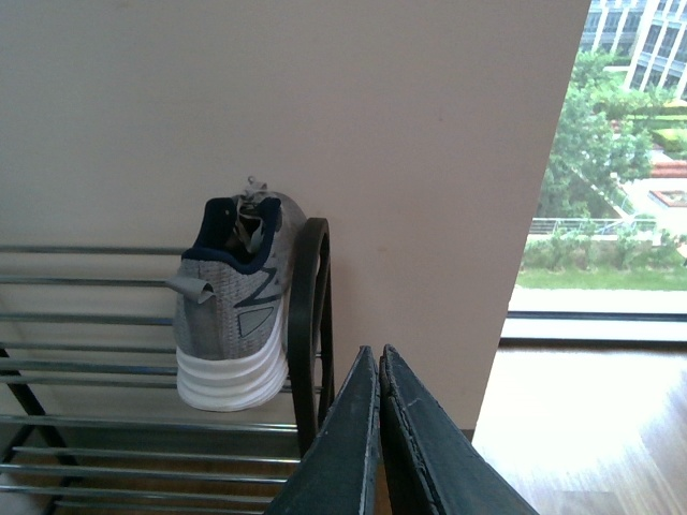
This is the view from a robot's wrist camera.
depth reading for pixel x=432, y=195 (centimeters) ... 49.7
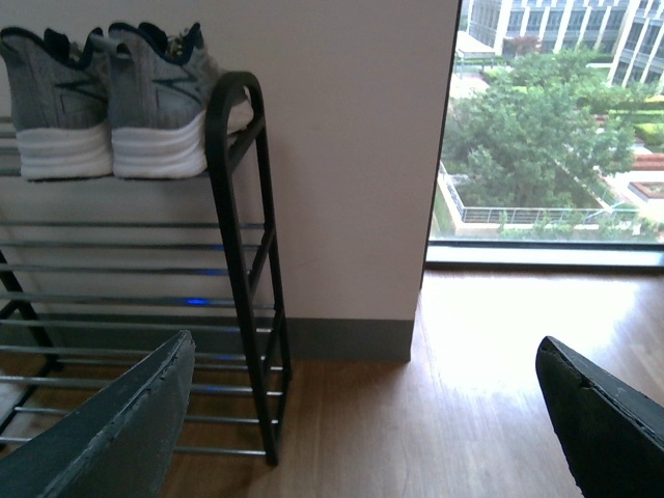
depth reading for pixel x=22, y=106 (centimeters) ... 35.0
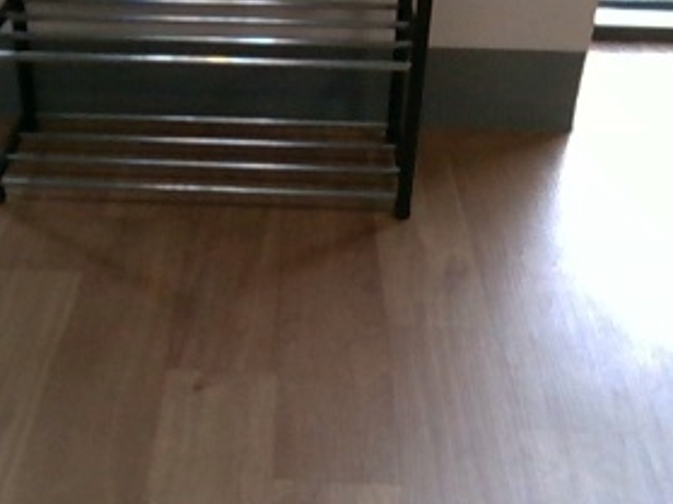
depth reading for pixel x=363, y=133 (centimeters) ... 126.1
